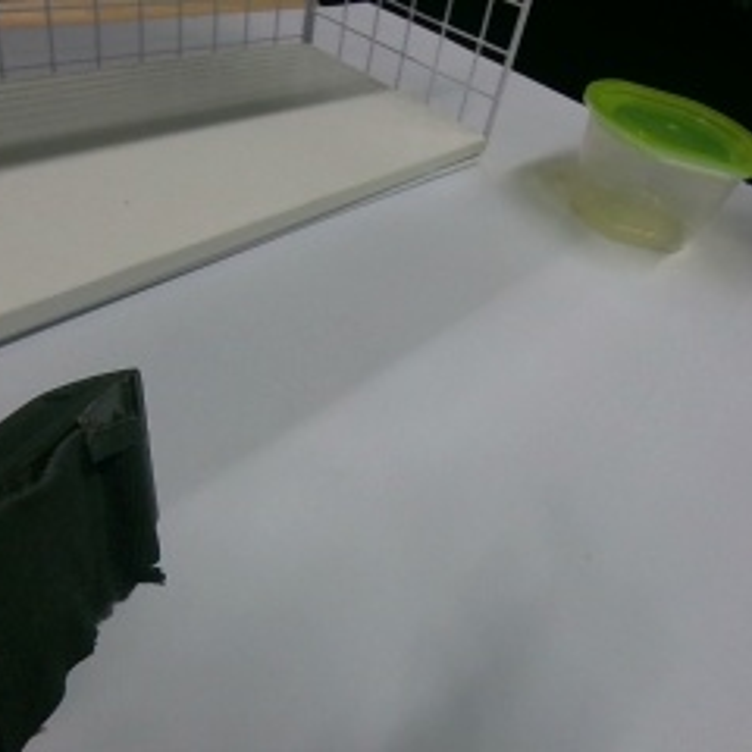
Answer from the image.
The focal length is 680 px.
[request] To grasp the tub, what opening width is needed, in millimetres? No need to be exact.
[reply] About 81 mm
